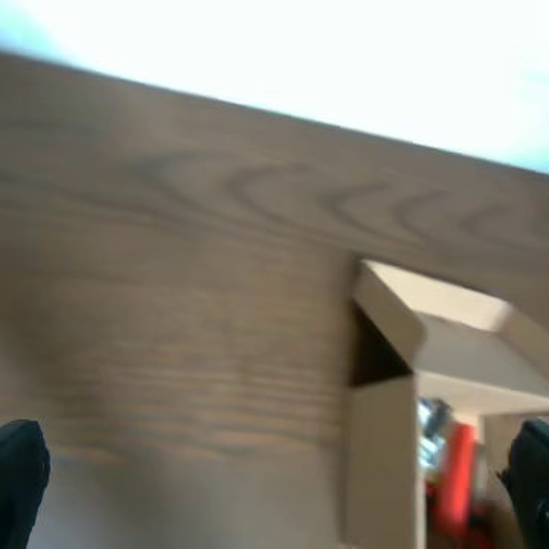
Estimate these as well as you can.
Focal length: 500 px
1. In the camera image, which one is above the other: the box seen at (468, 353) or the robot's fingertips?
The box seen at (468, 353).
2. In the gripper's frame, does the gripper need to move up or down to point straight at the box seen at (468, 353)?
Down.
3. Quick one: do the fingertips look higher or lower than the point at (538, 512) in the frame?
Higher.
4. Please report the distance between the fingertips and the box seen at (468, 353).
431 mm.
